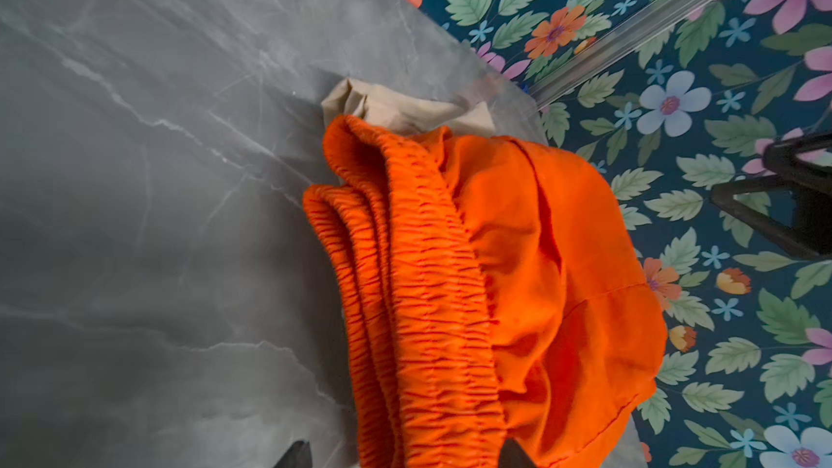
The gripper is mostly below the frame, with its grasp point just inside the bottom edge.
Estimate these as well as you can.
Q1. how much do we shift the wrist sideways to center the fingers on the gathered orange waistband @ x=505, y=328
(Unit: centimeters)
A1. Right: 4.8 centimeters.

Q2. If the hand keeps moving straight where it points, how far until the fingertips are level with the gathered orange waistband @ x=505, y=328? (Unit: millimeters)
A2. 64 millimeters.

